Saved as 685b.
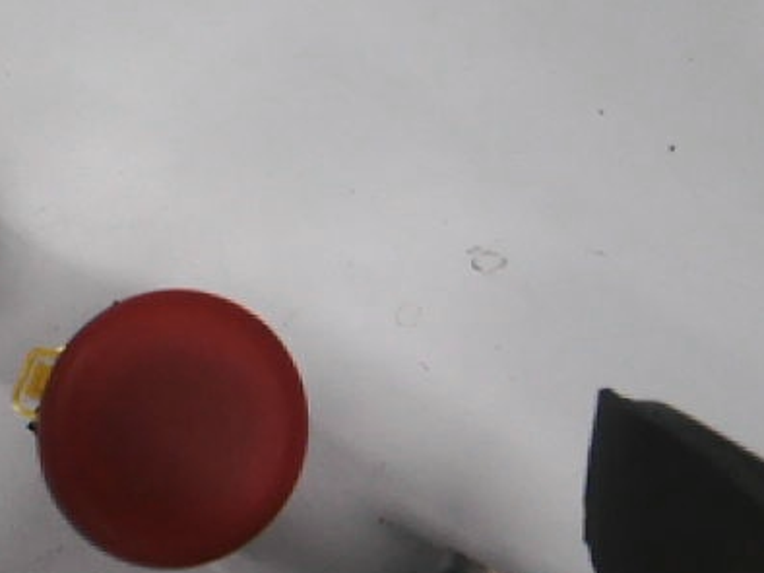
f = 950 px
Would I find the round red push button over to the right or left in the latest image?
left
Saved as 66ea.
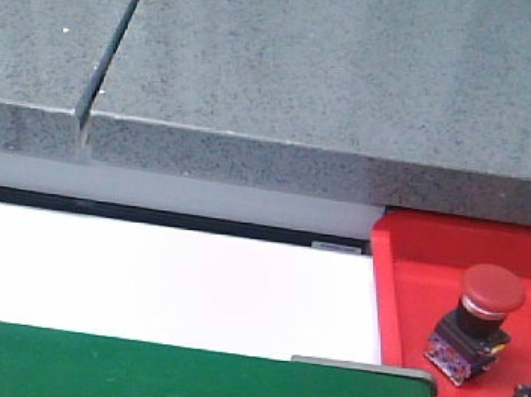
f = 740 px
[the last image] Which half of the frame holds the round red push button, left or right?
right
